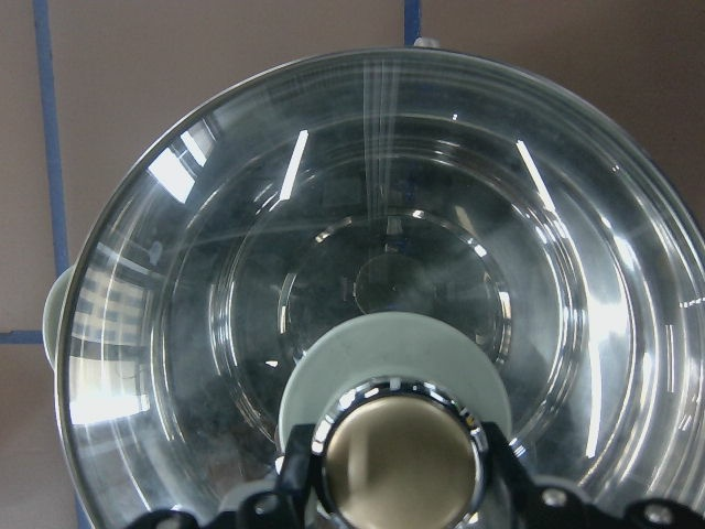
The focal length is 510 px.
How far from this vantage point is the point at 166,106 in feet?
1.082

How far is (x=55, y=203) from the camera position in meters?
0.343

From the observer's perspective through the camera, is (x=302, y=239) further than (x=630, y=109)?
No

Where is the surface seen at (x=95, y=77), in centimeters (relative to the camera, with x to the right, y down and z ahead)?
(-17.2, -12.0, 33.2)

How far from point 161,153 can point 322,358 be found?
9.8 centimetres

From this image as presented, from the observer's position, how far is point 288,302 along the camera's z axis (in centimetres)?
27.9

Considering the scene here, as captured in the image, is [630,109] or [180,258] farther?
[630,109]

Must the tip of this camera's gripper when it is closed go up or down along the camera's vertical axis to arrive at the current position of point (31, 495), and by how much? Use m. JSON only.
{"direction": "down", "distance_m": 0.111}

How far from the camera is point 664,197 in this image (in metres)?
0.174

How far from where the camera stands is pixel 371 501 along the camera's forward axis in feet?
0.445

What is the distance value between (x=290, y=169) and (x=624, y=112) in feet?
0.691

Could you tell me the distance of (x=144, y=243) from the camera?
0.206 metres

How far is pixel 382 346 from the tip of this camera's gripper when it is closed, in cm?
3.3

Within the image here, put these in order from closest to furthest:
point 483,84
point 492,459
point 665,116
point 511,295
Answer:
1. point 492,459
2. point 483,84
3. point 511,295
4. point 665,116

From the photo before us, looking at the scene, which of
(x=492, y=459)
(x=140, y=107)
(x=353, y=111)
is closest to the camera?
(x=492, y=459)

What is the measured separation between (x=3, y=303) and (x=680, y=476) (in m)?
0.406

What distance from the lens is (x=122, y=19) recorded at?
1.069ft

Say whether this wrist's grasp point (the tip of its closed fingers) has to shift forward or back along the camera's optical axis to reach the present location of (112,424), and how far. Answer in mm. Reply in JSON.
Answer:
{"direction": "forward", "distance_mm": 41}

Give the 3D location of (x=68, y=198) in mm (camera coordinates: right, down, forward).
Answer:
(-196, -42, 342)

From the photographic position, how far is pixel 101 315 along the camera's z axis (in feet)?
0.648

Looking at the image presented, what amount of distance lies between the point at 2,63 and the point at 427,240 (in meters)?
0.306

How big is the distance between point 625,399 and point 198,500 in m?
0.186

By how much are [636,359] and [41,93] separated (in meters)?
0.380

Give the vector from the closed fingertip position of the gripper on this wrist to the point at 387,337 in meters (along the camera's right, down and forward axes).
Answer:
(-0.002, -0.035, 0.004)

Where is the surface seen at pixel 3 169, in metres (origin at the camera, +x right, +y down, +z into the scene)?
(-0.241, -0.062, 0.343)

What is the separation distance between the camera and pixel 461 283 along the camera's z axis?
0.273 metres

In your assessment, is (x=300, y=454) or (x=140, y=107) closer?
(x=300, y=454)
